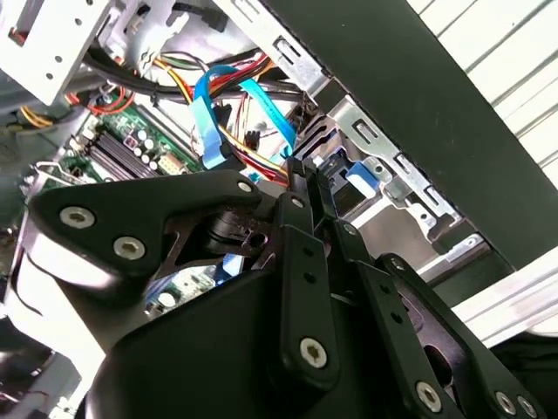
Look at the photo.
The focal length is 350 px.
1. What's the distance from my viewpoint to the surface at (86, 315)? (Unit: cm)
6.6 centimetres, roughly.
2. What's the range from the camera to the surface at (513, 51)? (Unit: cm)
I'd say 27.9 centimetres.
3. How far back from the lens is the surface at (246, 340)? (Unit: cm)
Roughly 6.9 centimetres.
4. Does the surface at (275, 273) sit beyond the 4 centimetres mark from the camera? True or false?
True
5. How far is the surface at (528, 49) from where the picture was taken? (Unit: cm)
Depth: 27.7 centimetres.
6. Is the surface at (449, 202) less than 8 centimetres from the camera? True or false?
False
